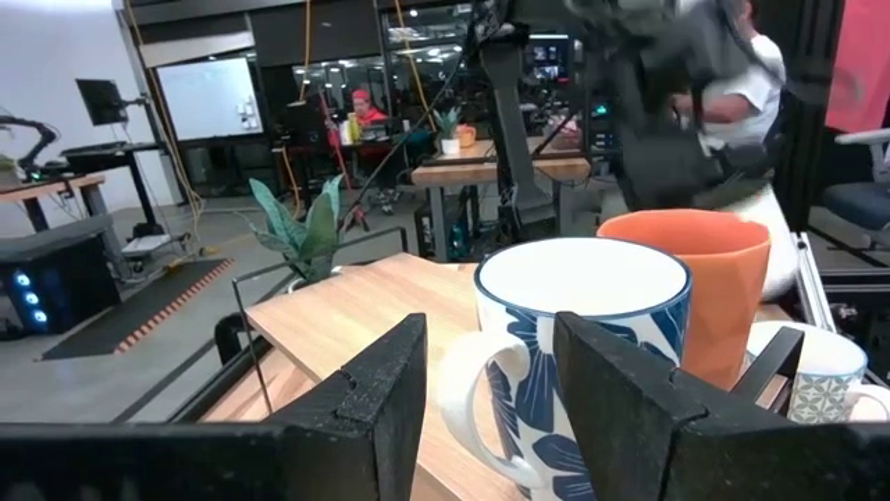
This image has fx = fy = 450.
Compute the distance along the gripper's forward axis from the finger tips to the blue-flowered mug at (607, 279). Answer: 63 mm
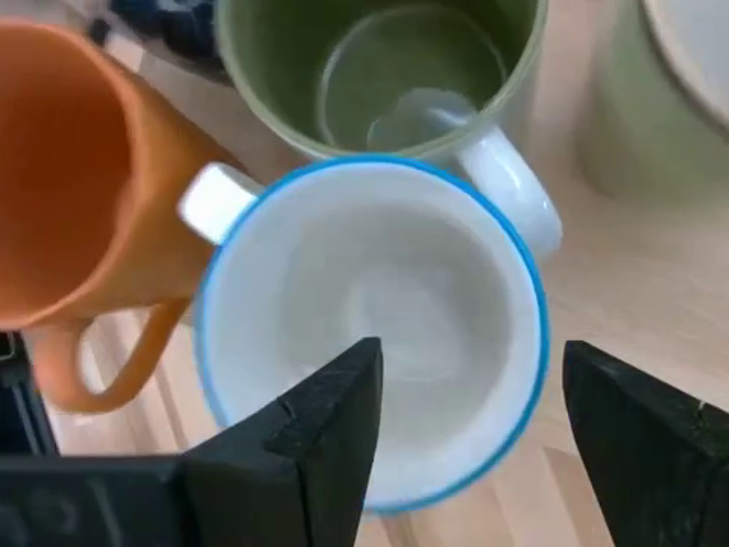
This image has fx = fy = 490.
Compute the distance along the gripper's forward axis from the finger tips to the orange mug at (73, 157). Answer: 76 mm
